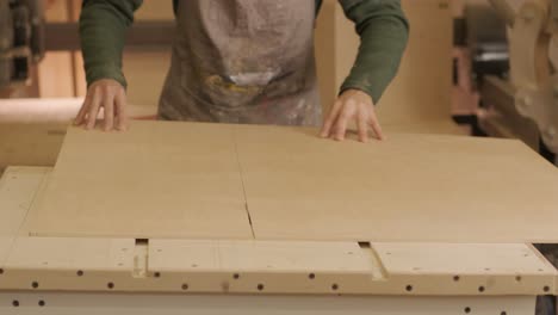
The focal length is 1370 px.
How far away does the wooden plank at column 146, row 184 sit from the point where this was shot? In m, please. ~2.85 metres
